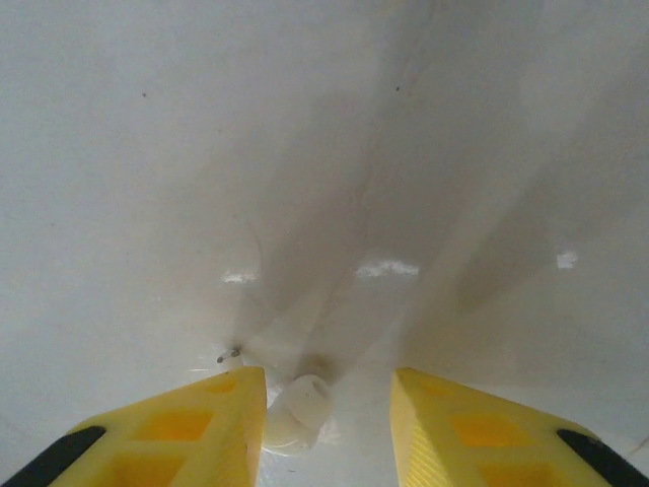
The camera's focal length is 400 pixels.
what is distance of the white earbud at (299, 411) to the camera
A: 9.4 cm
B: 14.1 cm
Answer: A
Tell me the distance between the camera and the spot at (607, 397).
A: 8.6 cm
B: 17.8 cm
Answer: A
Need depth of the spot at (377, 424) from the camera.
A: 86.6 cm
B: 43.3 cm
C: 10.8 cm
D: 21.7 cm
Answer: C
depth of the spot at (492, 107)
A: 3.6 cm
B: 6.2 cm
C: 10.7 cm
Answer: B
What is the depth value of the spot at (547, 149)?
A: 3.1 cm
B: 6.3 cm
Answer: B
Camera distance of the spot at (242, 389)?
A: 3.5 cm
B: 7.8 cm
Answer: B
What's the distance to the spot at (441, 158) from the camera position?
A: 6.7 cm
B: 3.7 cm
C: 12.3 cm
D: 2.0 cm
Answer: A
